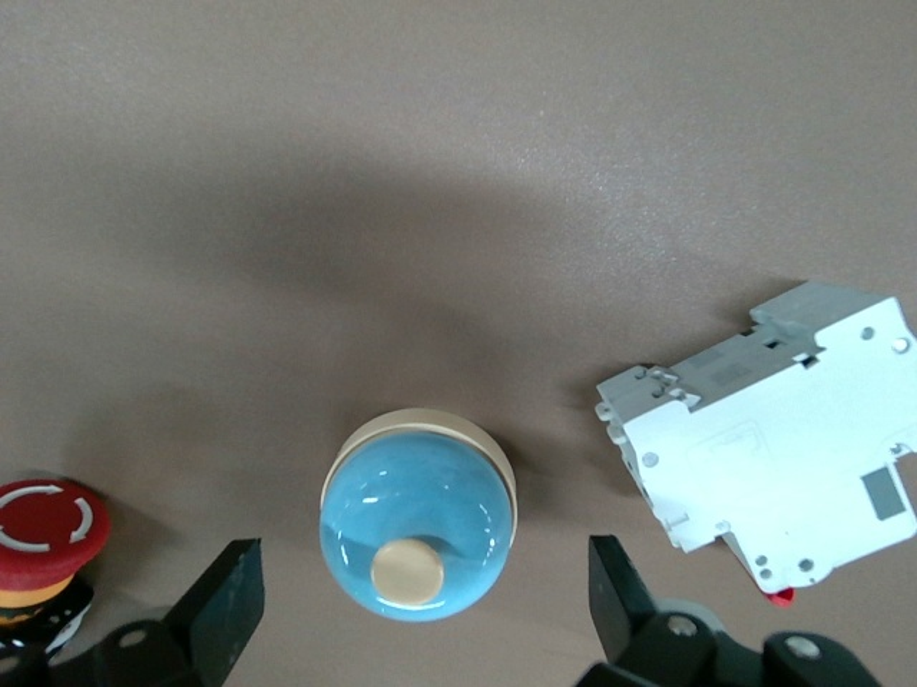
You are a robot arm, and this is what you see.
How far must I translate sideways so my jaws align with the white breaker-type block near (762, 444)?
a: right: 8.9cm
b: left: 8.9cm
Answer: a
How far is the red round push button near (55, 525) from the fingertips, broken down into sideways, up-down and forward-back?
a: left: 11.7cm, up: 0.2cm and forward: 1.0cm
b: right: 11.7cm, up: 0.2cm and forward: 1.0cm
Answer: a
Up or down, in the image from the gripper's camera, to point the fingers at the white breaker-type block near (762, 444)?
a: down
b: up
Answer: b
Estimate depth: the white breaker-type block near (762, 444).
a: 50.7cm
b: 33.2cm
c: 21.8cm
d: 14.3cm
Answer: d
